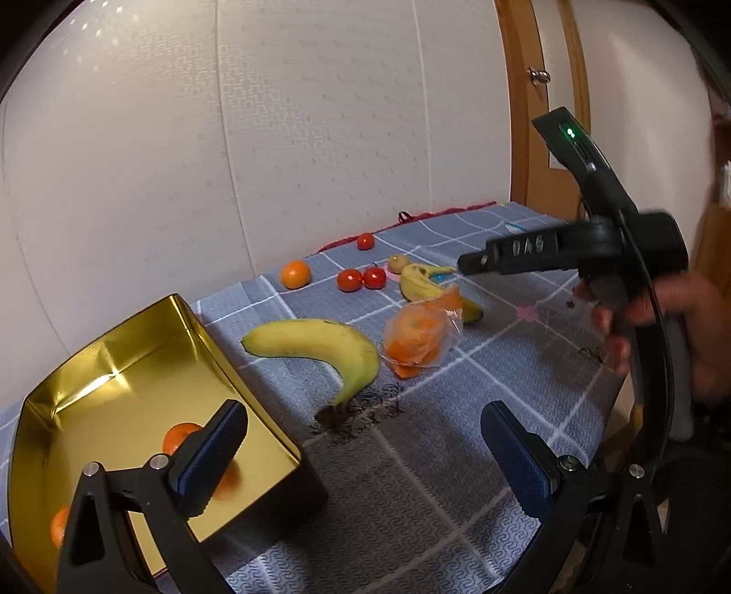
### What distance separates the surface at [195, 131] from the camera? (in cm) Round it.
It's roughly 28 cm from the lens.

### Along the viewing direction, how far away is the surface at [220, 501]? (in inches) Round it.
The surface at [220, 501] sits about 5 in away.

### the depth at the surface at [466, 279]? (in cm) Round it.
About 34 cm from the camera.

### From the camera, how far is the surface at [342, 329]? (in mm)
It's about 228 mm away.

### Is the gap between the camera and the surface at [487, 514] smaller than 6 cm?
no

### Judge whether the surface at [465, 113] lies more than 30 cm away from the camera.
yes

